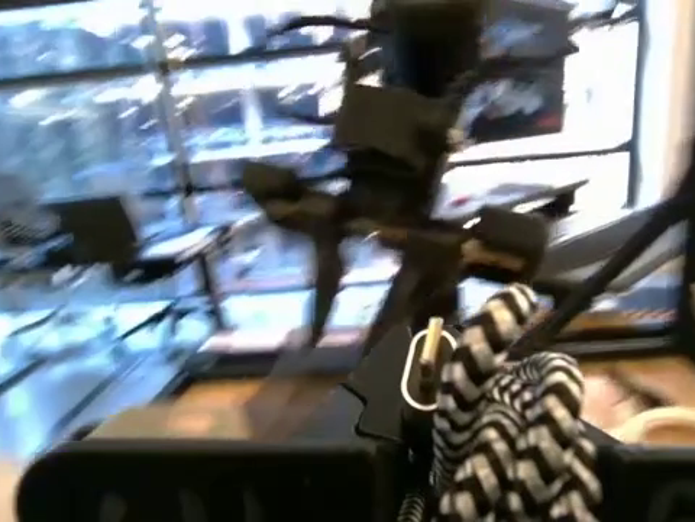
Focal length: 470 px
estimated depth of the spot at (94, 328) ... 330 centimetres
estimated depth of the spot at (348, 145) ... 25 centimetres
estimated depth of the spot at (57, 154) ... 326 centimetres
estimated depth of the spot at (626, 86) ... 278 centimetres
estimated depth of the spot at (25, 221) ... 243 centimetres
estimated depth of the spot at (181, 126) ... 321 centimetres
